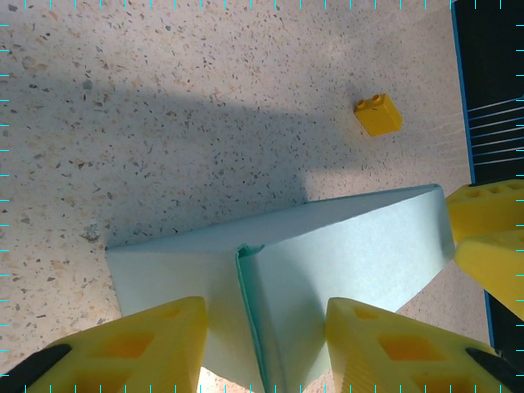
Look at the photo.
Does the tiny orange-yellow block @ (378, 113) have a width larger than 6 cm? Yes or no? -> no
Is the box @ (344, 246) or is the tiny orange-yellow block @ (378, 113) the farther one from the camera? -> The tiny orange-yellow block is deeper.
